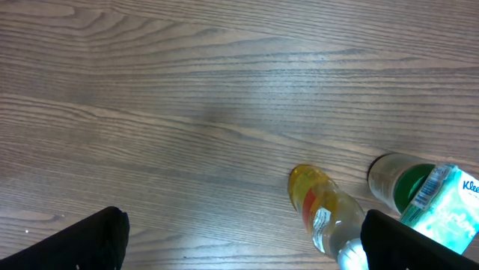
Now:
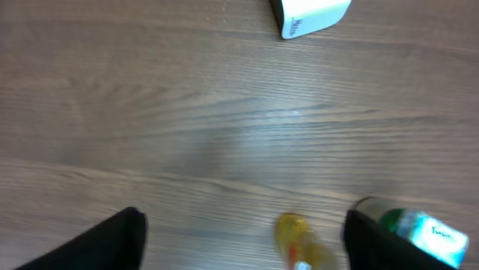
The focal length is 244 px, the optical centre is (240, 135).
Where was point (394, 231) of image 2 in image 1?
[422, 185]
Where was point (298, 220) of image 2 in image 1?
[315, 171]
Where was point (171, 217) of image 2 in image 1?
[182, 161]
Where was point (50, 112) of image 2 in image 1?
[54, 44]
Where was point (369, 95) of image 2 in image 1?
[407, 41]
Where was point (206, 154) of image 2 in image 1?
[221, 97]
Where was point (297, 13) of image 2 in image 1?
out of view
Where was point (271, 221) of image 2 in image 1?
[286, 172]
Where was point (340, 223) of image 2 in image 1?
[359, 178]
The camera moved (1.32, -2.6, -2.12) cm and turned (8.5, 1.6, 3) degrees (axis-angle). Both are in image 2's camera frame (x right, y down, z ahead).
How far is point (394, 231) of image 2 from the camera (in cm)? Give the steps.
Same point in image 1: (422, 185)
Lens distortion: small
With the camera's turn undone = (422, 185) rotated by (-8.5, -1.6, -3) degrees = (422, 213)
Parallax in x = 422 - 394 = 28 px
Pixels from centre = 422 - 240 = 182 px
Depth = (focal length * move right - pixels from centre * move ahead) / parallax = (244 * 1.32 - 182 * (-2.12)) / 28 = (322.08 - (-385.84)) / 28 = 707.92 / 28 = 25.3 cm
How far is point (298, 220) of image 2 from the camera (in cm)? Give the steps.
Same point in image 1: (315, 171)
Lens distortion: small
With the camera's turn undone = (315, 171) rotated by (-8.5, -1.6, -3) degrees = (313, 205)
Parallax in x = 313 - 298 = 15 px
Pixels from centre = 313 - 240 = 73 px
Depth = (focal length * move right - pixels from centre * move ahead) / parallax = (244 * 1.32 - 73 * (-2.12)) / 15 = (322.08 - (-154.76)) / 15 = 476.84 / 15 = 31.8 cm
